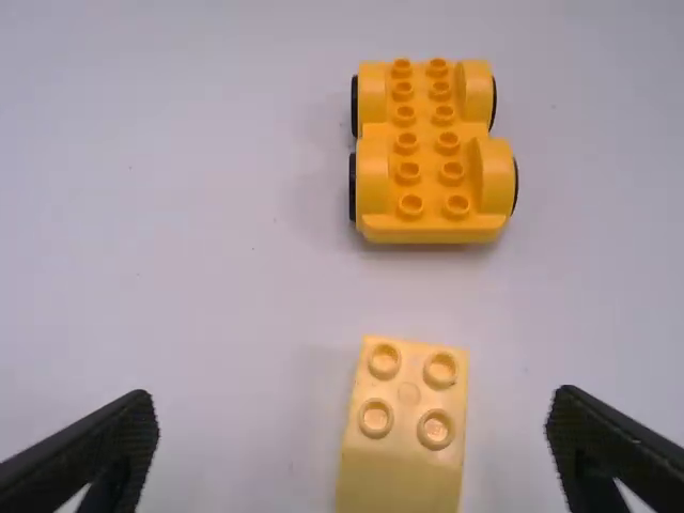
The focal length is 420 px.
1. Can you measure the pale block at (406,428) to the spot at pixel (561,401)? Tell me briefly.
3.6 centimeters
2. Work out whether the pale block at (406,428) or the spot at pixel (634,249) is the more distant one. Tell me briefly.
It would be the spot at pixel (634,249).
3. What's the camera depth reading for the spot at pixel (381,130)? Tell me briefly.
Close to 16.8 centimeters.
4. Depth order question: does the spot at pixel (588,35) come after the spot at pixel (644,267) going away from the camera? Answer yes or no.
yes
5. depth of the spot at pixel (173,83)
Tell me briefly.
About 22.4 centimeters from the camera.
